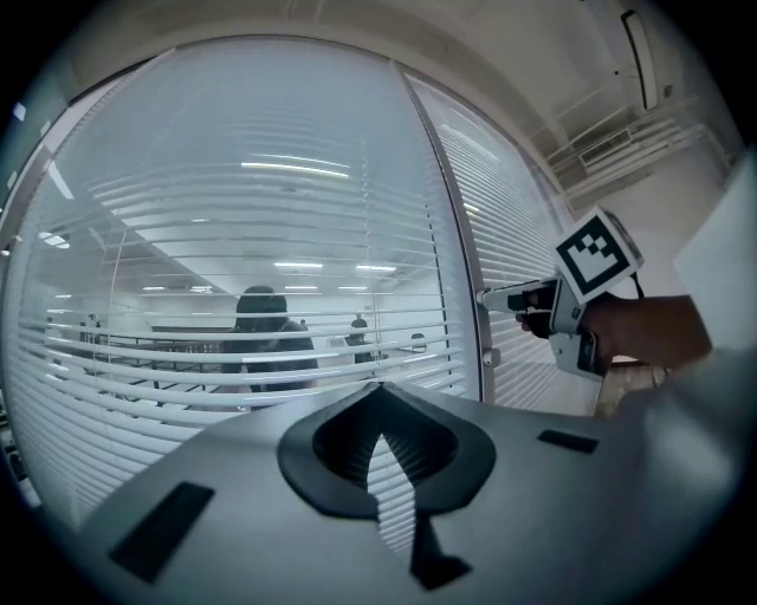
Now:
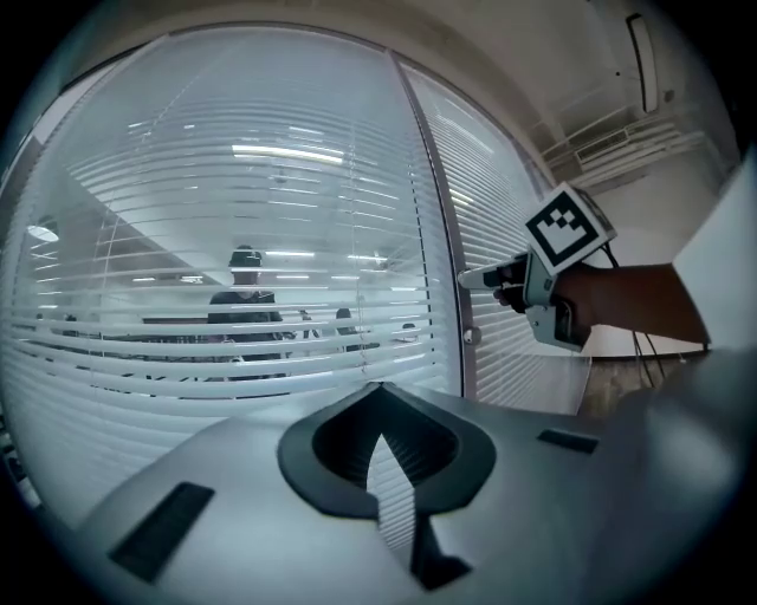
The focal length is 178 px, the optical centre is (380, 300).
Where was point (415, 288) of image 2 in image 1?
[425, 299]
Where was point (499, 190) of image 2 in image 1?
[507, 198]
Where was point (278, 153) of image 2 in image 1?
[288, 167]
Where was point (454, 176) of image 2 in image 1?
[462, 186]
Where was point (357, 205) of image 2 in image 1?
[366, 216]
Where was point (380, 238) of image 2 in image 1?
[391, 251]
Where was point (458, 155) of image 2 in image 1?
[465, 164]
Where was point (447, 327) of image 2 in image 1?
[458, 338]
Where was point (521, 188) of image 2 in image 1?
[528, 194]
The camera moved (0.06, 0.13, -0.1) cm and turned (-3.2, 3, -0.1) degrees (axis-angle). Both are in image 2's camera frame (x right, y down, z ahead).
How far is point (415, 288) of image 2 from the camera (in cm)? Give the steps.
Match in image 1: (425, 299)
Lens distortion: small
Without the rotation = (425, 299) rotated by (3.2, -3, 0.1) degrees = (415, 289)
Parallax in y = 289 - 288 = 1 px, too small to triangulate
Depth ≈ 26.4 cm
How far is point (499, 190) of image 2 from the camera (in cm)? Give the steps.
Match in image 1: (507, 198)
Lens distortion: too large to triangulate
Depth ≈ 49.1 cm
